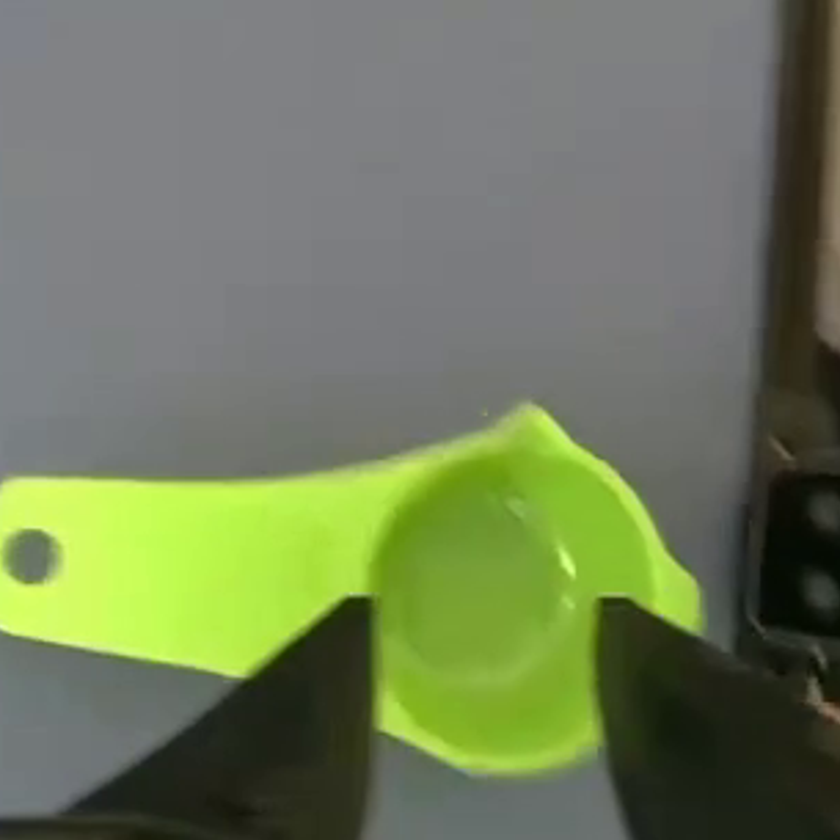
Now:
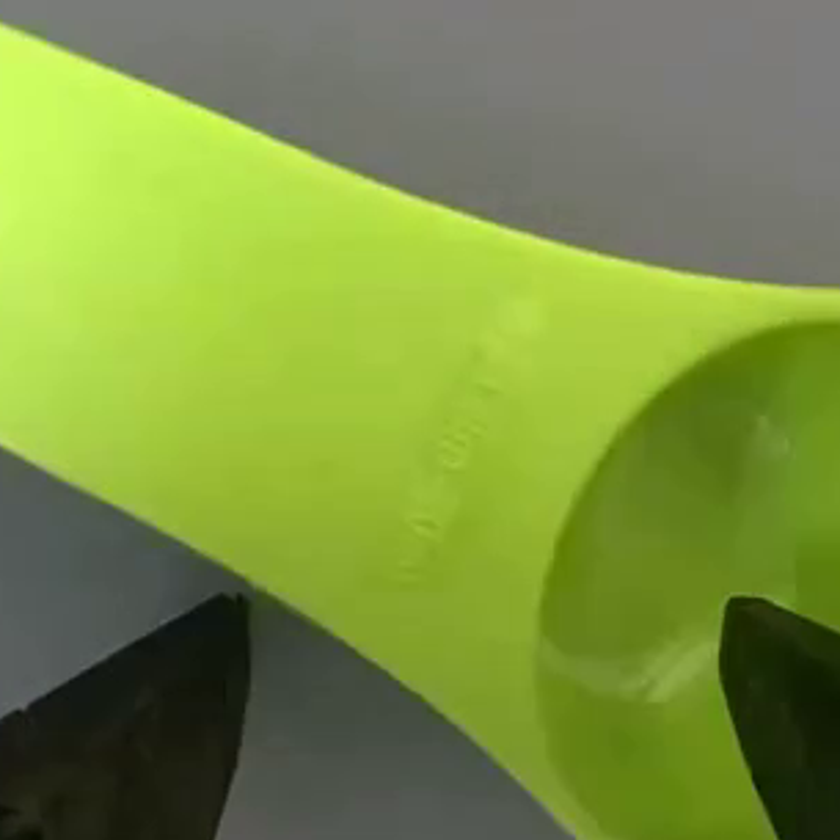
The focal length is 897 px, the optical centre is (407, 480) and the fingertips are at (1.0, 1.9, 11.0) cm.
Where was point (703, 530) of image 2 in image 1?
[505, 565]
